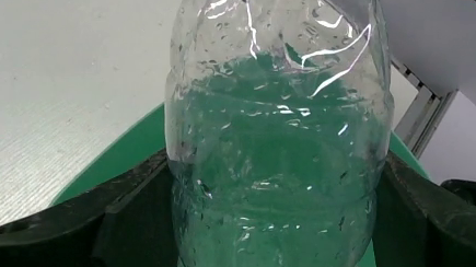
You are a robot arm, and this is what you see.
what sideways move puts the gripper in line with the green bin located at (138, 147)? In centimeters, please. Probably 7.1 cm to the left.
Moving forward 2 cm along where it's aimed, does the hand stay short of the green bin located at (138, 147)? yep
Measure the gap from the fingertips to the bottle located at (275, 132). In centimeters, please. 4.6 cm, roughly.
